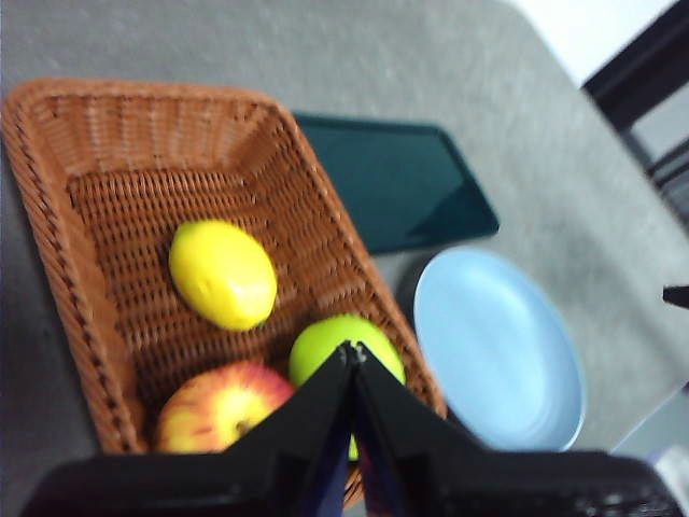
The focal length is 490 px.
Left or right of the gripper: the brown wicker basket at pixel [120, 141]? left
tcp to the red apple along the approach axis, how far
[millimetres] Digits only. 82
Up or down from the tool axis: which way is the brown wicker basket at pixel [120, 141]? up
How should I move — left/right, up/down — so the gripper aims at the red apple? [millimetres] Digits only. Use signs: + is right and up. [-63, -77]
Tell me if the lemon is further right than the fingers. No
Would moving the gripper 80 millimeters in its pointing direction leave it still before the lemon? Yes
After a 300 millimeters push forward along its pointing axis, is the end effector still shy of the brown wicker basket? No
